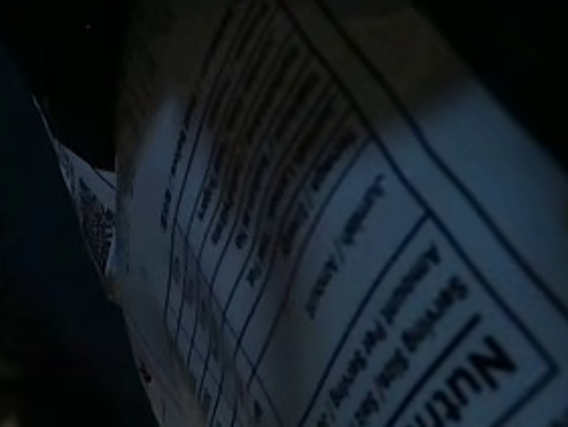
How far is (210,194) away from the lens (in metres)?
0.08

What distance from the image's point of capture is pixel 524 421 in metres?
0.07

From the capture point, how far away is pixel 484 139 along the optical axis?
71mm

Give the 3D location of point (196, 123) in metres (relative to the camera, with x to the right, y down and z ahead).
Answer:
(-0.008, -0.008, 0.074)

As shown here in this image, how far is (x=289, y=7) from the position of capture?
0.07 m

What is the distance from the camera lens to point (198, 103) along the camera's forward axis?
7.3 centimetres

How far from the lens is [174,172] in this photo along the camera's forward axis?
7.9 cm

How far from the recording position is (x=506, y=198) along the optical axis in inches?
2.77

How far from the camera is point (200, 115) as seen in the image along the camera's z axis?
73 mm

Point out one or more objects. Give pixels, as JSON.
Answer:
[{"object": "carton", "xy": [399, 413]}]
